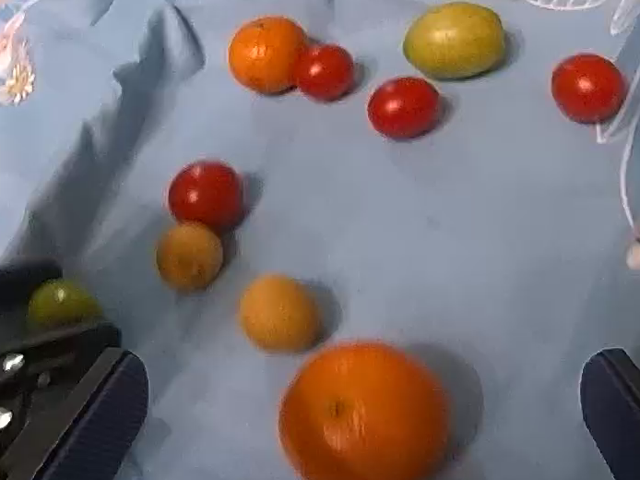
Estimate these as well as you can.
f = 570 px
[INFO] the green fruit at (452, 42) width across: 45 mm.
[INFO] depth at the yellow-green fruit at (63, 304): 193 mm.
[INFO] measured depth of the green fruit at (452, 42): 238 mm.
